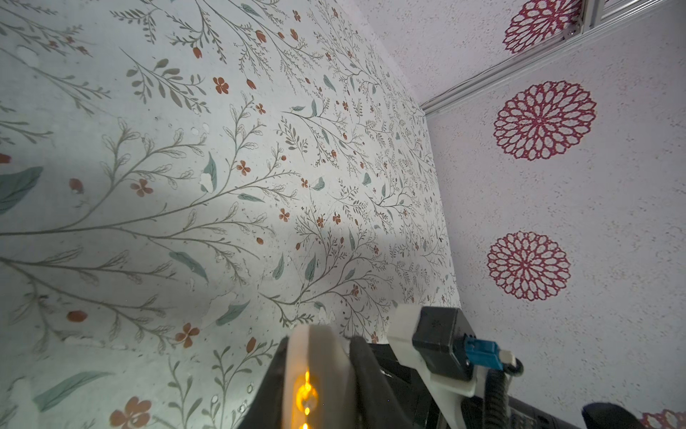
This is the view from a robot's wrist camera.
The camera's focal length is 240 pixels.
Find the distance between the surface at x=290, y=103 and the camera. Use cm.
31.0 cm

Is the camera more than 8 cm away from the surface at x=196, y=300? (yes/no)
yes

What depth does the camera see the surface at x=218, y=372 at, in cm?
18.3 cm

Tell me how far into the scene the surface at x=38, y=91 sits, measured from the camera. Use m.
0.142 m

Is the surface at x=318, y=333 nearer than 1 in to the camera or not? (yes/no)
no

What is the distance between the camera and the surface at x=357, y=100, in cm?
46.1 cm

